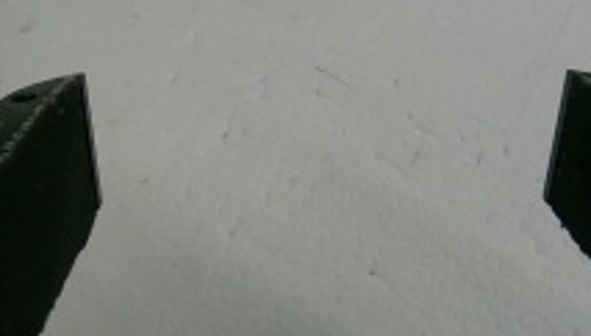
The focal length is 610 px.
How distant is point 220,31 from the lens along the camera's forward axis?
0.675 ft

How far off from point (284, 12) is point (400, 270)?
10.6 cm

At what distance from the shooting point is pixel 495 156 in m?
0.187

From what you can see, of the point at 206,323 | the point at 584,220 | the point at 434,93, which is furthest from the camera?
the point at 434,93

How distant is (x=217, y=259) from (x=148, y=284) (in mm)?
18

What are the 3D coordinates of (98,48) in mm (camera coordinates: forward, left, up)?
(193, 64, 39)

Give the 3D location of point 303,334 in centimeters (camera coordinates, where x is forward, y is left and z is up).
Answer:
(14.4, -0.2, -3.9)

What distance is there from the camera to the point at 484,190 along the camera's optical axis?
0.179 m

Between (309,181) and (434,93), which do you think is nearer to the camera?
(309,181)

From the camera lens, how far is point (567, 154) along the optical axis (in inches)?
4.14

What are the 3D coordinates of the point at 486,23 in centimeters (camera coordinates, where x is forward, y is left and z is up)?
(22.9, -7.2, 5.5)

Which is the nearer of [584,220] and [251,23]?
[584,220]

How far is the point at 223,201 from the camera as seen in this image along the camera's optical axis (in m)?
0.164

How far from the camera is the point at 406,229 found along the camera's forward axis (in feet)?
0.547

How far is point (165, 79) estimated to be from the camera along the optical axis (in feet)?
0.620

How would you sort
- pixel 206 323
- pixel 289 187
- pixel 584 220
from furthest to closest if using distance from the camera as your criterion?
pixel 289 187, pixel 206 323, pixel 584 220

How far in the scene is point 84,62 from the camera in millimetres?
189

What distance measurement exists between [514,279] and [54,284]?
11.9 centimetres

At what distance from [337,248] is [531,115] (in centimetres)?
8.7

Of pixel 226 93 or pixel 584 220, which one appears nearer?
pixel 584 220

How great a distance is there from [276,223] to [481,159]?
0.069 metres

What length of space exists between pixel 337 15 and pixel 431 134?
0.061 metres

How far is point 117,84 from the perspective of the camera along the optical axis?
7.27 inches
